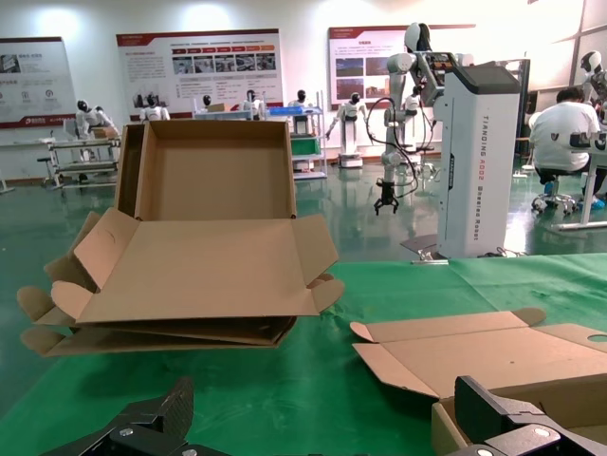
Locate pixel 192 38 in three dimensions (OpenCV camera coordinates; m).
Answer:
(-1.647, -2.835, 5.587)

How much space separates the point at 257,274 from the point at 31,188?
6452 mm

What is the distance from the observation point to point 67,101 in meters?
5.570

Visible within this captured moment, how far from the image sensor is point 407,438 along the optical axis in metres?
0.353

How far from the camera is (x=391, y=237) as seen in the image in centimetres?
322.3

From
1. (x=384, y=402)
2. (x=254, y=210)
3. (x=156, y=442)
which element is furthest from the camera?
(x=254, y=210)

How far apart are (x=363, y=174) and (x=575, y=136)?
2726 mm

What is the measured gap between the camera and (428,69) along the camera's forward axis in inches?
99.64

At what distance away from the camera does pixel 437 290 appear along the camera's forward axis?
0.644m

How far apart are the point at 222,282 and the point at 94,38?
21.170ft

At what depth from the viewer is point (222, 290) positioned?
44.1cm

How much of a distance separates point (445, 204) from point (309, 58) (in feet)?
14.228

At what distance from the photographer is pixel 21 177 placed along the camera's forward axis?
5733mm

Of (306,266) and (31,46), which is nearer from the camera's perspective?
(306,266)

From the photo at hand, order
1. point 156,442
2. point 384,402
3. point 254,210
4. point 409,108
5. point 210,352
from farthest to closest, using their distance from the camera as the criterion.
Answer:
point 409,108 > point 254,210 > point 210,352 > point 384,402 > point 156,442

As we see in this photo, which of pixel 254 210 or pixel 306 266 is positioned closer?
pixel 306 266

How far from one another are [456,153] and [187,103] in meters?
4.772

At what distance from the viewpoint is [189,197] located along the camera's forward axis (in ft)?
2.178

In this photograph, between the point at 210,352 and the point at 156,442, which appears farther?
the point at 210,352

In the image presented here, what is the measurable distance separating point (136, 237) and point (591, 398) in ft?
1.854

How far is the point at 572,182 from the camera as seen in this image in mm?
4493

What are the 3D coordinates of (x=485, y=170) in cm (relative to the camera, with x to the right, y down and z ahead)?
(104.8, -31.6, 210.5)

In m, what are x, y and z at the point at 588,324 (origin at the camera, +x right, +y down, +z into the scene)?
(0.409, 0.139, 0.523)
